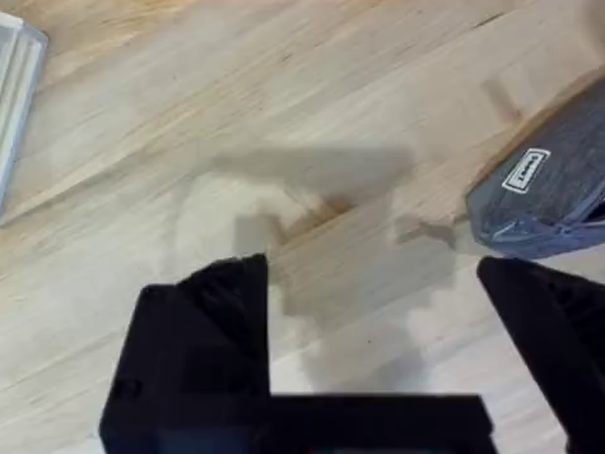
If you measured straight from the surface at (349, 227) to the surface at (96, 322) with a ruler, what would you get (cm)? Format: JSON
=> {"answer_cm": 25.0}
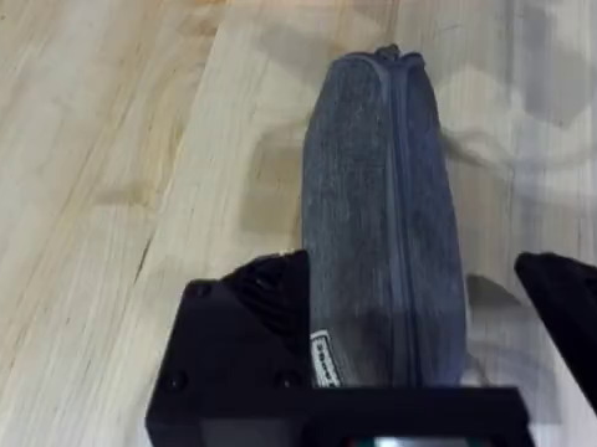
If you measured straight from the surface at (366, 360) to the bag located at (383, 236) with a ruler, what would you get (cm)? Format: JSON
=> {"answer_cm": 5.4}
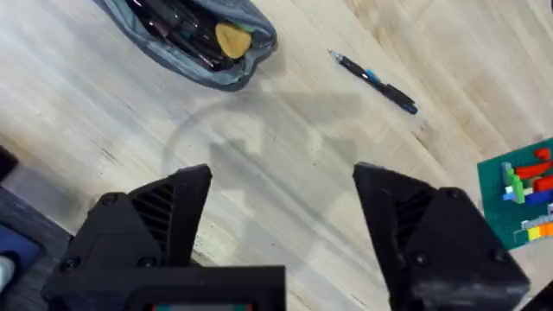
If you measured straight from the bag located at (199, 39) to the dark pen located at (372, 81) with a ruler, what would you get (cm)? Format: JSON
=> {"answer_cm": 22.0}
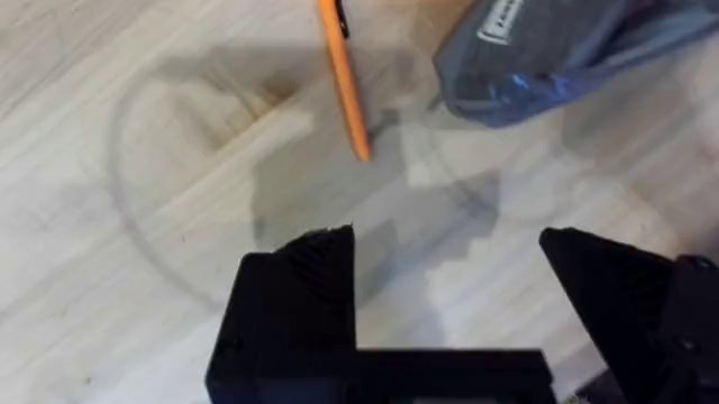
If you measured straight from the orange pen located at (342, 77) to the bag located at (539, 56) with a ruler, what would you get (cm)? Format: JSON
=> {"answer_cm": 12.2}
